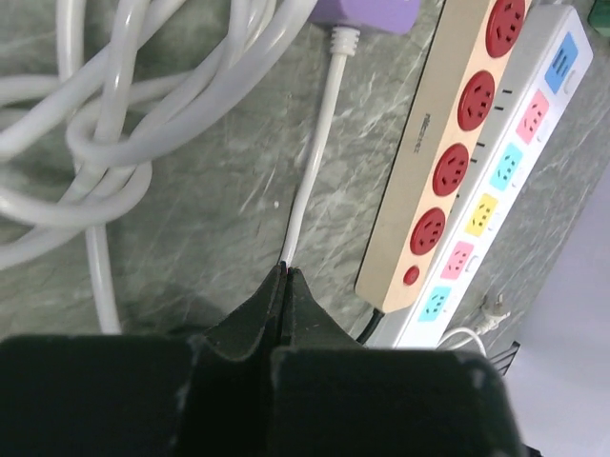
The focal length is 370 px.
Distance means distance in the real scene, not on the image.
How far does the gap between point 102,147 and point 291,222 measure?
0.12 m

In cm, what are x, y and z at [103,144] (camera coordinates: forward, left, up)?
(11.2, 6.1, 2.6)

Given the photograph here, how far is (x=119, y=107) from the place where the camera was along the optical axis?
0.11m

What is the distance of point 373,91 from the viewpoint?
218 mm

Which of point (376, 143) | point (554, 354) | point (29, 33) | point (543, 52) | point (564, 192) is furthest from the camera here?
point (554, 354)

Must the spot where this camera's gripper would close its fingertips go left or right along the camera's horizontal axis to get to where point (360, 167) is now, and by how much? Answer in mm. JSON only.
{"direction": "right", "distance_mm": 42}

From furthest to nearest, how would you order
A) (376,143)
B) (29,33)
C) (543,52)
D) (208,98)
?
(543,52) → (376,143) → (29,33) → (208,98)

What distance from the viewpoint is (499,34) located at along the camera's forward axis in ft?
0.71

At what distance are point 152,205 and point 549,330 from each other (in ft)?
2.37

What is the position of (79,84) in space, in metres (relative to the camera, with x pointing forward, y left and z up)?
(0.117, 0.071, 0.047)

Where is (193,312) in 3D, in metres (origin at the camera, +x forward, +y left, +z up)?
(0.207, 0.062, -0.046)

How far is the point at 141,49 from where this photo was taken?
14.0 centimetres

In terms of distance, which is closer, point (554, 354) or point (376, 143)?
point (376, 143)

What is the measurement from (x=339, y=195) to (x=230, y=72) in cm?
14.7

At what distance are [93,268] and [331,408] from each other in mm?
144

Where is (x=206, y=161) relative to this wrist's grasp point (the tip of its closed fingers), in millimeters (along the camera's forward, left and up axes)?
(25, 40, 50)

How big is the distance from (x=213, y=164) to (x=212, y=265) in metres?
0.06

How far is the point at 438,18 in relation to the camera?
0.22m

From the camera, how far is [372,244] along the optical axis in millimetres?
272

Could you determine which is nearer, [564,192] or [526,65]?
[526,65]

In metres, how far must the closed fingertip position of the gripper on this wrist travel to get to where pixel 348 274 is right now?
0.14

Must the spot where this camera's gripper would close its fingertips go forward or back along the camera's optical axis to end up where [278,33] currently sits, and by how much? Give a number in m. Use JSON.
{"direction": "back", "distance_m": 0.051}

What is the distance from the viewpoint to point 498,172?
28.9 centimetres

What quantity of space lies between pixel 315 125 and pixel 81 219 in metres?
0.13

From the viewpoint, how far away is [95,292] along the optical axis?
0.499ft

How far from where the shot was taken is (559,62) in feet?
0.90

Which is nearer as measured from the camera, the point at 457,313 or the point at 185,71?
the point at 185,71
